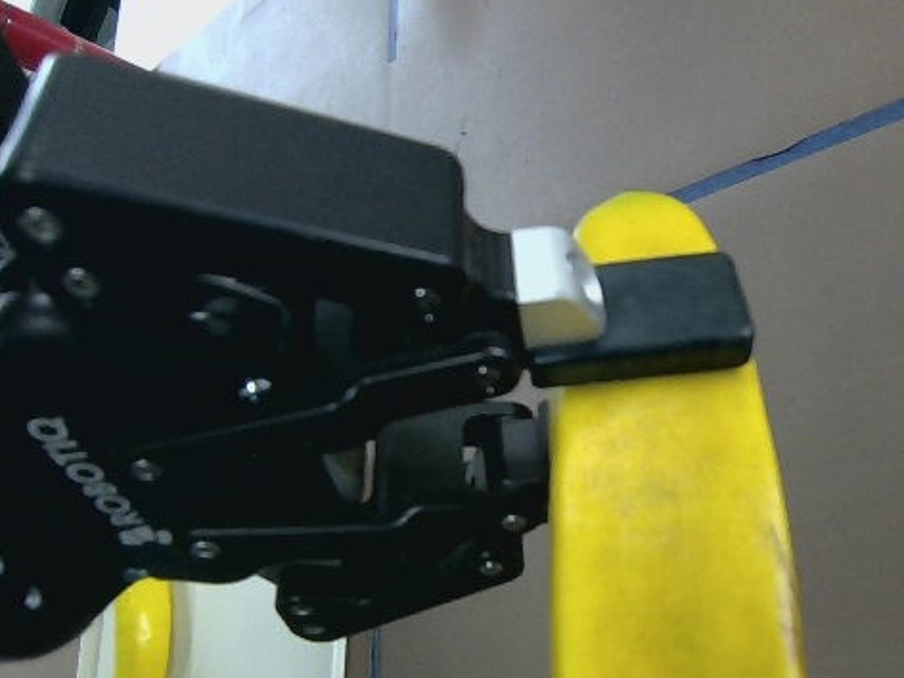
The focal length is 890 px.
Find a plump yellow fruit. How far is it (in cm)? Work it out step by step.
Position in the image: (146, 604)
Edges: (116, 658), (169, 665)
Span in pixels = √((169 − 116)² + (665 − 658)²) = 53 px
Real span ≈ 4.0 cm
Depth = focal length × real span ÷ span in pixels = 890 × 4.0 ÷ 53 = 67.2 cm
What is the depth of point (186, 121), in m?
0.13
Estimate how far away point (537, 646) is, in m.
0.48
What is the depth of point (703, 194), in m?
0.46
